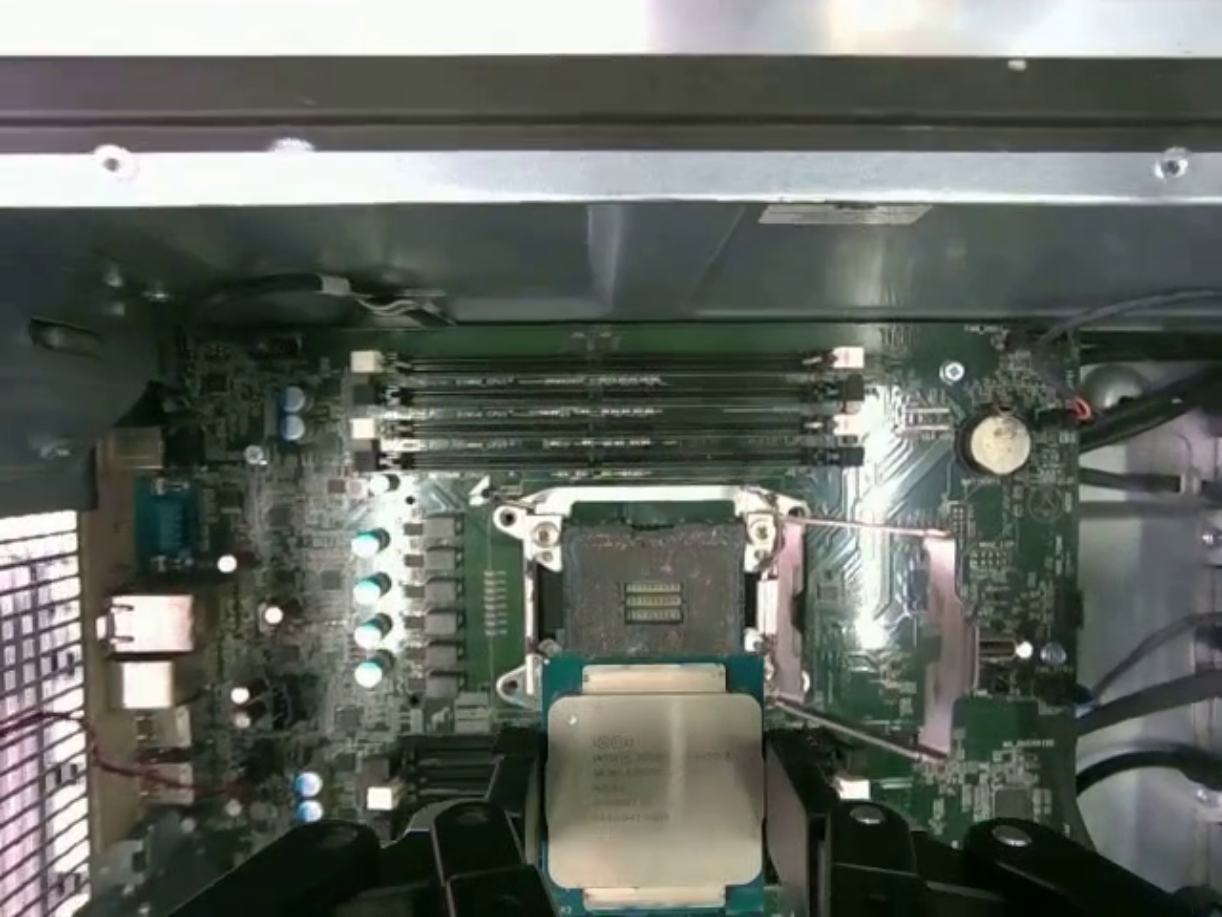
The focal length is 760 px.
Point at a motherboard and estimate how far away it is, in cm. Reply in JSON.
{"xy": [401, 524], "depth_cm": 24.8}
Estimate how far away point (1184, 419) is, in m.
0.266
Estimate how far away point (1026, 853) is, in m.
0.097
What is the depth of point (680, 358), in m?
0.246
